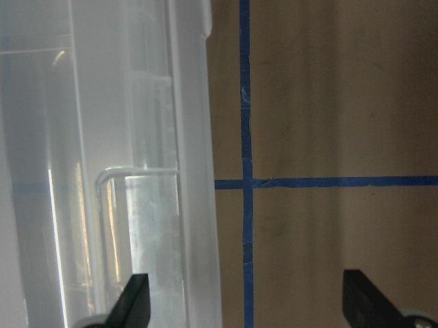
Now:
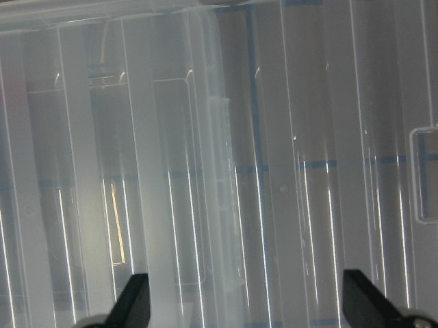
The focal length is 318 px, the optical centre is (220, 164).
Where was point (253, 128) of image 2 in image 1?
[240, 124]
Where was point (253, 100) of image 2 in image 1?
[242, 83]
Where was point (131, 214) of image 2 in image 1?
[60, 239]
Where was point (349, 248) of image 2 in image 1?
hidden
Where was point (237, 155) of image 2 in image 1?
[215, 163]
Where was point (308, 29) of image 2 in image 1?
out of view
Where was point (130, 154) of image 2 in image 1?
[59, 153]
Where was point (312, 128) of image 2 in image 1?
[327, 129]
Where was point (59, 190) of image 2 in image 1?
out of view
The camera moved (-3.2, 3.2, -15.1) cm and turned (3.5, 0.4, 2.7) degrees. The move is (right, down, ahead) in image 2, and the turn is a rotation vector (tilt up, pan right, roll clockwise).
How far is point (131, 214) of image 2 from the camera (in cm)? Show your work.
Match in image 1: (60, 239)
Lens distortion: small
Corrected for the turn = (60, 239) rotated by (-3.5, -0.4, -2.7) degrees = (59, 268)
Parallax in x = 59 - 131 = -72 px
Pixels from centre = 59 - 220 = -161 px
Depth = (focal length · move right - pixels from centre · move ahead) / parallax = (318 · (-3.2) - (-161) · (-15.1)) / (-72) = (-1017.6 - 2431.1) / (-72) = -3448.7 / (-72) = 47.9 cm
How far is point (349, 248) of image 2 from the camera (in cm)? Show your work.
Match in image 1: hidden, so can't triangulate
Depth by eye ≈ 47.9 cm
